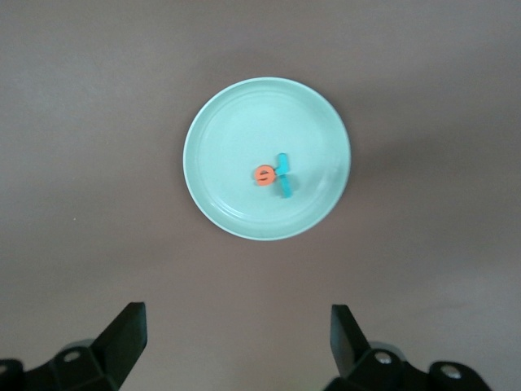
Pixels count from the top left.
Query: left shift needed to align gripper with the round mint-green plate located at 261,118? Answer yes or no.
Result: no
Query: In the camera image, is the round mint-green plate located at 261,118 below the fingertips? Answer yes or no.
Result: no
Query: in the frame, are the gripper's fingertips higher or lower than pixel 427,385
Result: higher
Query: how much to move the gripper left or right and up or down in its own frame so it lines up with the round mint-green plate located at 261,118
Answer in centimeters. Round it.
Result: 1 right, 13 up
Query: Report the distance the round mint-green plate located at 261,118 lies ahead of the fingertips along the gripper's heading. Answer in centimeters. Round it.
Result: 23
